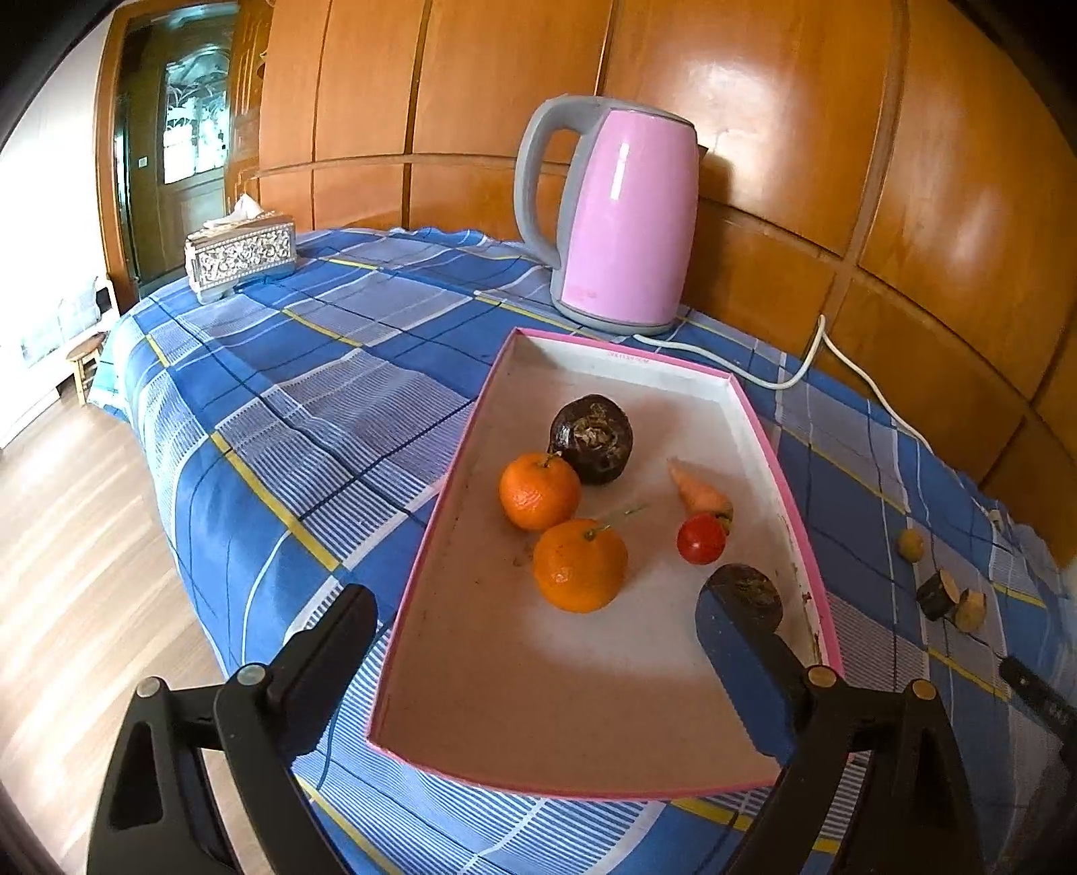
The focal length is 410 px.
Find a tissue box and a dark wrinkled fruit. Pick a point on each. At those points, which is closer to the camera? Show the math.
Tissue box: at (229, 253), depth ≈ 39.5 cm
Dark wrinkled fruit: at (589, 433), depth ≈ 21.7 cm
Comparison: 21.7 < 39.5
Closer: dark wrinkled fruit
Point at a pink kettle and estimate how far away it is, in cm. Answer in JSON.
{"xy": [626, 220], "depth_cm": 33.1}
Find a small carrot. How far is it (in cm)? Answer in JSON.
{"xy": [701, 497], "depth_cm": 21.9}
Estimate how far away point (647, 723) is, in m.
0.14
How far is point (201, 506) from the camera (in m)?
0.20
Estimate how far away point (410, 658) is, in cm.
14.8
